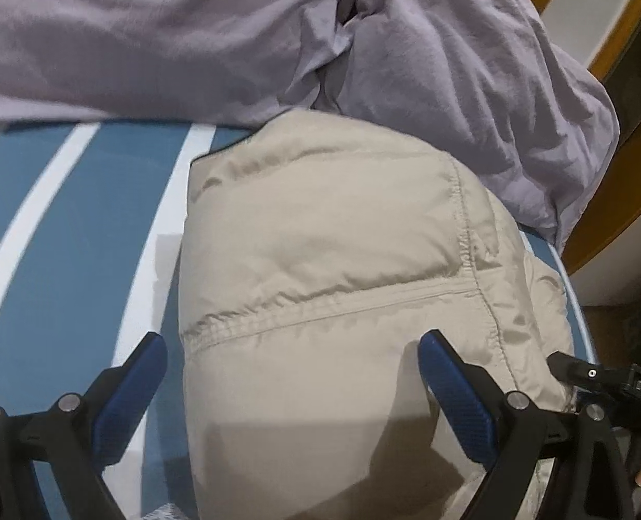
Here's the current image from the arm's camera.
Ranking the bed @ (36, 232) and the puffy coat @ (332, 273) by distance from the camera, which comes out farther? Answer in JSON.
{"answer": "bed"}
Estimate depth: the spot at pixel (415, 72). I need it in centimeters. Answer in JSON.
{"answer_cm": 29}
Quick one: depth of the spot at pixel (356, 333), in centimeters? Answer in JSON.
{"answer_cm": 12}
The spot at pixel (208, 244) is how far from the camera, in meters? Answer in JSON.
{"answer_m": 0.13}
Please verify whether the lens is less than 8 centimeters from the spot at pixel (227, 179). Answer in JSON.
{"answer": false}
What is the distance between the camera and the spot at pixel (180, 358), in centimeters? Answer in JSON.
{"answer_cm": 19}
